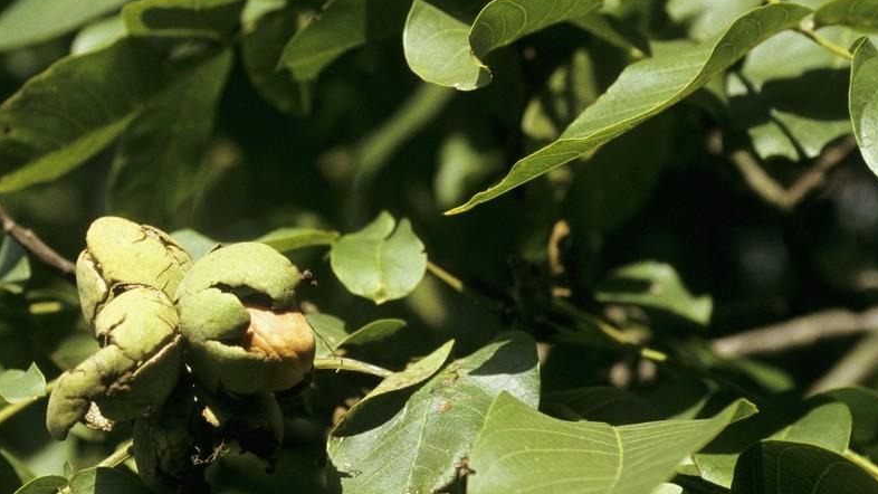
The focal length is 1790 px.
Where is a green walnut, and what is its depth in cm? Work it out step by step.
Position in the image: (245, 320)
Opposite edges: (223, 246), (266, 390)
Apparent span = sqrt((266 - 223)**2 + (390 - 246)**2) = 150 px
Actual span ~ 4.1 cm
Depth = focal length * actual span / apparent span = 1790 * 4.1 / 150 = 48.9 cm
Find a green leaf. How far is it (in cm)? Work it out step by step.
Position in the image: (646, 95)
Opposite edges: (449, 212), (798, 7)
Apparent span = sqrt((798 - 449)**2 + (212 - 7)**2) = 405 px
Actual span ~ 11.2 cm
Depth = focal length * actual span / apparent span = 1790 * 11.2 / 405 = 49.5 cm
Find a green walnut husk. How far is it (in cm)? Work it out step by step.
Position in the image: (123, 362)
Opposite edges: (59, 437), (171, 300)
Apparent span = sqrt((171 - 59)**2 + (437 - 300)**2) = 177 px
Actual span ~ 4.7 cm
Depth = focal length * actual span / apparent span = 1790 * 4.7 / 177 = 47.5 cm
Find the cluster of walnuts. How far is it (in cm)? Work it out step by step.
Position in the image: (183, 349)
Opposite edges: (153, 228), (201, 493)
Apparent span = sqrt((201 - 153)**2 + (493 - 228)**2) = 269 px
Actual span ~ 7.4 cm
Depth = focal length * actual span / apparent span = 1790 * 7.4 / 269 = 49.2 cm
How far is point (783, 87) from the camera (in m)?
0.58
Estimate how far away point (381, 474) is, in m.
0.50
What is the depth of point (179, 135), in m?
0.64
